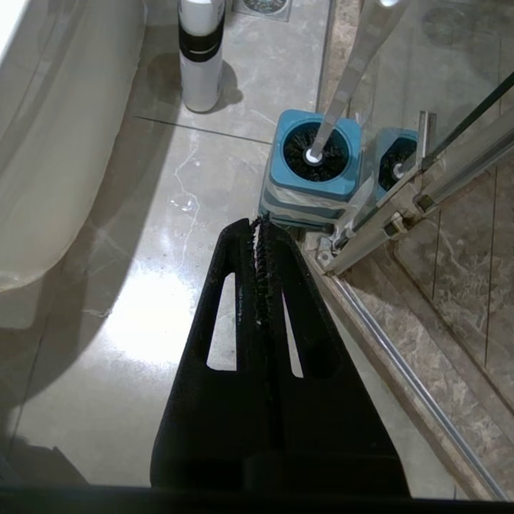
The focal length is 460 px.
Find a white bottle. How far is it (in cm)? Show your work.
Location: (208, 29)
Edge pixels: (180, 56), (221, 56)
Apparent size = 221 - 180 = 41 px
Physical size: about 5.6 cm
Distance from the camera = focal length * physical size / apparent size = 460 * 5.6 / 41 = 62.8 cm
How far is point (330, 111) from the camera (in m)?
0.436
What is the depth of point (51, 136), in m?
0.509
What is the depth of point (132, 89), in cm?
74.8
